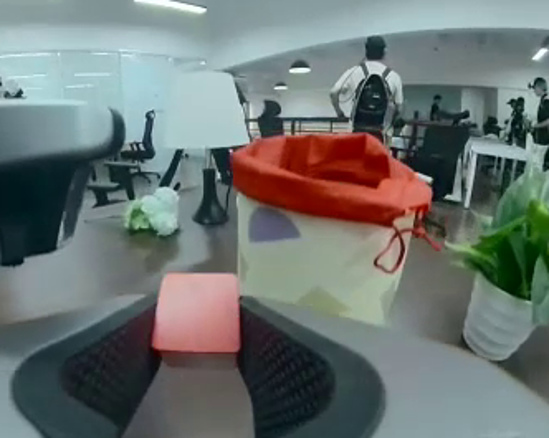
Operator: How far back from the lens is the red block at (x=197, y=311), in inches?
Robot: 3.8 in
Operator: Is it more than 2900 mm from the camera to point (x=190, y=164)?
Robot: Yes
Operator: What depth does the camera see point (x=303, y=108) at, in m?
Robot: 4.869 m
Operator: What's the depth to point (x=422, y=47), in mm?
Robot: 3799 mm
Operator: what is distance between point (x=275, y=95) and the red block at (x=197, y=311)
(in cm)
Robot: 556.8 cm
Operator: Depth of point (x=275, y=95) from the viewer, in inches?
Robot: 196.0 in
